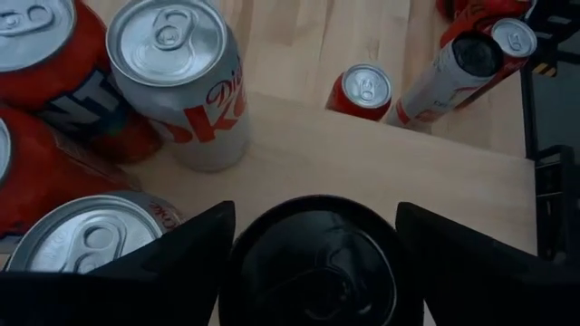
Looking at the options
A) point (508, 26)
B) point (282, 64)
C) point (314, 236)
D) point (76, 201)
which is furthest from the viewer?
point (282, 64)

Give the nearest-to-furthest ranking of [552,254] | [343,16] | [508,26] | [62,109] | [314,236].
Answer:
[314,236]
[62,109]
[552,254]
[508,26]
[343,16]

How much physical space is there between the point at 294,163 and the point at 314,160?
0.018 m

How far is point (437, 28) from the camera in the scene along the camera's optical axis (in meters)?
0.492

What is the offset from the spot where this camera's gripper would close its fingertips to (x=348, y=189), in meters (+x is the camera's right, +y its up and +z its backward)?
(0.038, -0.001, -0.140)

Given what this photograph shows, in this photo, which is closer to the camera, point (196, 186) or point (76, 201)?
point (76, 201)

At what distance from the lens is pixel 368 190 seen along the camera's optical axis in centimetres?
25.1

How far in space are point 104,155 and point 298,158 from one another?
14.5 centimetres

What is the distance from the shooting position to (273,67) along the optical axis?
0.441 m

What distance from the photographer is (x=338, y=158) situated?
257 mm

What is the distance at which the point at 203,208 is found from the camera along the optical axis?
232mm

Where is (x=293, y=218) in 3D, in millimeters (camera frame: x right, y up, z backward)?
(0, -15, -85)

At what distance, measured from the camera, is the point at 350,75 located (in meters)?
0.309

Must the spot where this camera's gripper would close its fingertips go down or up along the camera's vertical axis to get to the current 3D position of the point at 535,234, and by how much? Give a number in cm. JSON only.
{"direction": "down", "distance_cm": 4.0}

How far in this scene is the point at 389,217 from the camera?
9.67 inches

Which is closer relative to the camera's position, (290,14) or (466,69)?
(466,69)

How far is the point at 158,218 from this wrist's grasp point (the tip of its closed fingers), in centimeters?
6.1

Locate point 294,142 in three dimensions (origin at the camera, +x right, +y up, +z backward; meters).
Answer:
(0.002, 0.020, -0.257)

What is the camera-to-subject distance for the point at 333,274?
3.10 inches

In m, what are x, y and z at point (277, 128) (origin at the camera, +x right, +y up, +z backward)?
(-0.012, 0.033, -0.260)

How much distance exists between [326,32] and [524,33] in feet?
0.852

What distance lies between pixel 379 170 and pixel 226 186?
0.433 feet

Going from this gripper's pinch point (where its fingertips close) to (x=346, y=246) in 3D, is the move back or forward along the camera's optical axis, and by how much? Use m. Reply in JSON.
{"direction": "back", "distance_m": 0.027}

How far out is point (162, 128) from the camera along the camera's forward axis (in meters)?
0.155

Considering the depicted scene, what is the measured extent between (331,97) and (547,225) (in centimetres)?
23.0

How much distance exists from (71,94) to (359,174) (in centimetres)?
20.5

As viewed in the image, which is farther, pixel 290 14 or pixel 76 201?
pixel 290 14
